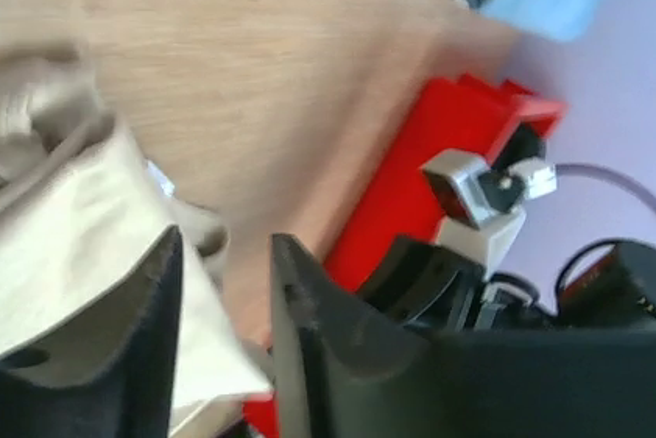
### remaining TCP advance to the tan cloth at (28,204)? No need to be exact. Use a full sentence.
Along the gripper's pointing direction, the tan cloth at (28,204) lies ahead of the fingertips by 0.04 m.

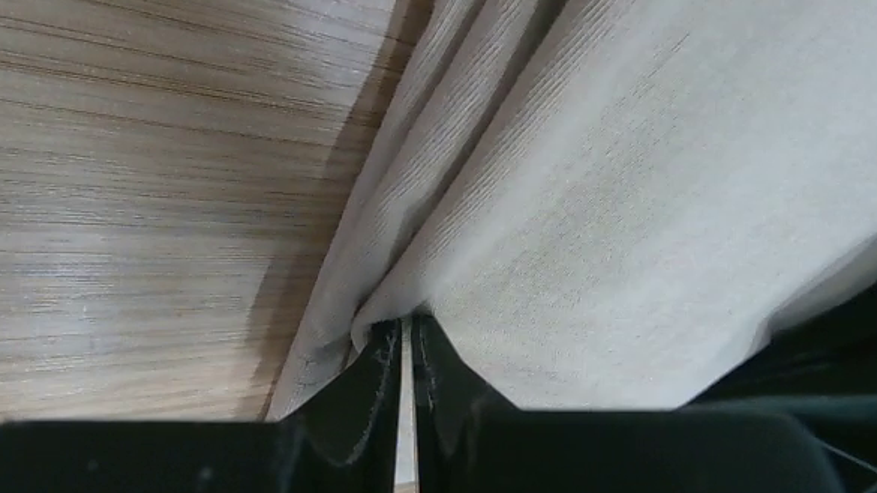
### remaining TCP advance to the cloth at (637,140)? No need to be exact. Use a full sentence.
Along the gripper's pointing direction, the cloth at (637,140) lies ahead of the fingertips by 0.02 m.

